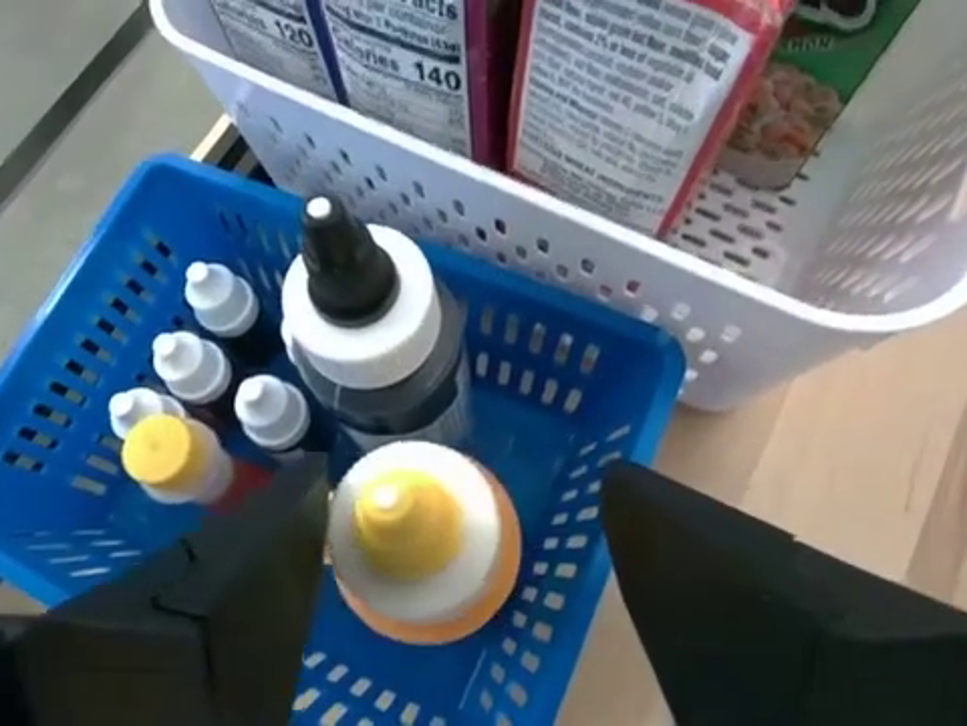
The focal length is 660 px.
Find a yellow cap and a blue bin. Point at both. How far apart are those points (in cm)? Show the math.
Yellow cap: at (407, 513), depth ≈ 9.9 cm
Blue bin: at (31, 503), depth ≈ 17.6 cm
Offset in the image plane ≈ 10.4 cm
Depth offset = 17.6 - 9.9 = 7.7 cm
Total distance = √(offset in the image plane² + depth offset²) = √(10.4² + 7.7²) = 12.9 cm
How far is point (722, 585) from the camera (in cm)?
7.2
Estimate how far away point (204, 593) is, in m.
0.062
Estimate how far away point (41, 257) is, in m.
1.273
